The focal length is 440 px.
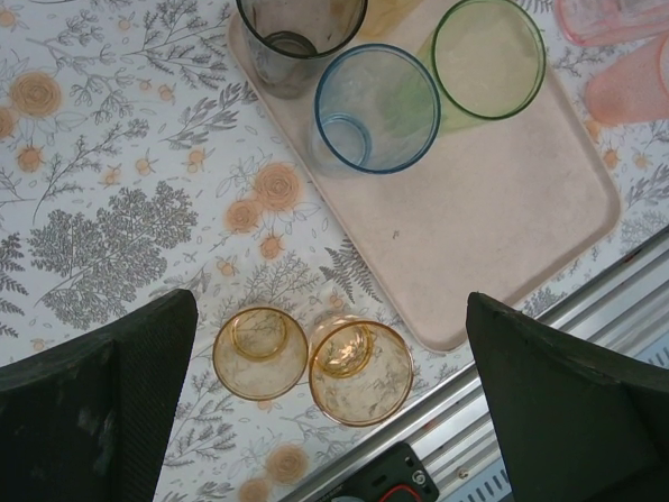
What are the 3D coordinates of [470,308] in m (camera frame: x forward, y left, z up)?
(0.147, -0.045, -0.019)

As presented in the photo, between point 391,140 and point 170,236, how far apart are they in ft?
0.70

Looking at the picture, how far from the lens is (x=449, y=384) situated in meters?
0.46

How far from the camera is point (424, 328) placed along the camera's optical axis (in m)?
0.44

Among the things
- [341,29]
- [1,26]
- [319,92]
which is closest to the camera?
[319,92]

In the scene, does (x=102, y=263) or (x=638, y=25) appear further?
(x=638, y=25)

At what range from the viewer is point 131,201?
387mm

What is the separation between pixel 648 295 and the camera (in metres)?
0.49

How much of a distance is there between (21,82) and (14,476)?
1.349ft

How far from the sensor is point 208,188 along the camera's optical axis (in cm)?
39.9

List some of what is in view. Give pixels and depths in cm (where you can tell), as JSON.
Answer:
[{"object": "grey glass", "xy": [296, 19]}, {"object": "flowered tablecloth", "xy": [106, 221], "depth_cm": 38.4}]

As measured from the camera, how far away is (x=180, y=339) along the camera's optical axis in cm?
13.3

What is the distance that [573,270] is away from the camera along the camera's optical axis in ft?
1.55

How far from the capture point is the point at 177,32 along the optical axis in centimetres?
38.7

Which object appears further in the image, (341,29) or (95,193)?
(95,193)

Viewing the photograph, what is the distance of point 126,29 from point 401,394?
1.283 feet

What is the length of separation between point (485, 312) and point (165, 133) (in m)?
0.35

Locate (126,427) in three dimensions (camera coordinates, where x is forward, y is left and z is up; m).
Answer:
(0.099, 0.048, -0.040)
